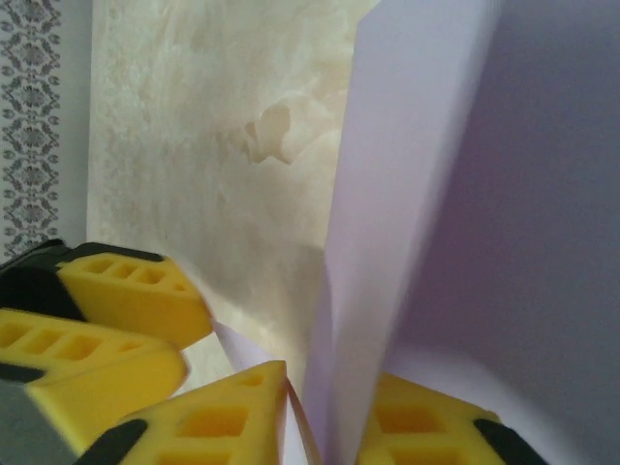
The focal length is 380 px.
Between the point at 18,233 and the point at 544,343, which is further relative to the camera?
the point at 18,233

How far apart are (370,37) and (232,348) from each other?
16.5 centimetres

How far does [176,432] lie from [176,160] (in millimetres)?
246

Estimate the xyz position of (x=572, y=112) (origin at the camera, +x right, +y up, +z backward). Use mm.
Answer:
(58, 27, -83)

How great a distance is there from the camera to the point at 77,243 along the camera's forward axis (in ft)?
2.100

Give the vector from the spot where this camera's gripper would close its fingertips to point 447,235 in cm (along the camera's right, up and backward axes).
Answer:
(3.8, 3.6, -1.5)

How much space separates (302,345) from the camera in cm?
16.2

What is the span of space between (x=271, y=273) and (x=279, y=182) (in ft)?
0.140

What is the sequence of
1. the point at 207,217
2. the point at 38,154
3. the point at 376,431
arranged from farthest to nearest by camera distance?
the point at 38,154, the point at 207,217, the point at 376,431

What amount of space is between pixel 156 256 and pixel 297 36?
112mm

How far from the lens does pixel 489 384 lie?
0.099m

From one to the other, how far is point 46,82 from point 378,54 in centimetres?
63.9

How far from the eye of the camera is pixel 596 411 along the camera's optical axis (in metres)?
0.081

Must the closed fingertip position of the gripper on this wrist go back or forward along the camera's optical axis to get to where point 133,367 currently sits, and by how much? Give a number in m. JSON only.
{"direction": "forward", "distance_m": 0.018}

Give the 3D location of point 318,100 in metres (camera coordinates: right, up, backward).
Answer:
(0.003, 0.054, -0.151)

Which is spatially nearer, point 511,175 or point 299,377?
point 511,175

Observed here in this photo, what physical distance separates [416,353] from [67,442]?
104 mm

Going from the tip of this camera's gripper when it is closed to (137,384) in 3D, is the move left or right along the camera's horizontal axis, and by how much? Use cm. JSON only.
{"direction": "left", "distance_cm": 5.2}

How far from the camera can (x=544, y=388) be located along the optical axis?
8.8cm

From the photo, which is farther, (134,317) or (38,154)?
(38,154)

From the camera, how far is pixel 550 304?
87 mm

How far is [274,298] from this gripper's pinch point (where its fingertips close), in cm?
8.7

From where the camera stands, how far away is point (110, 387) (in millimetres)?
109

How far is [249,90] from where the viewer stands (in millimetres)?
194

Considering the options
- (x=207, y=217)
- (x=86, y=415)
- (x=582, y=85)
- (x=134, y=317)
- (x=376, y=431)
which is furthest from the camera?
(x=207, y=217)

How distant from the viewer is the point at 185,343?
151 millimetres

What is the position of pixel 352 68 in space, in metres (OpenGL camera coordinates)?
(0.015, 0.060, -0.136)
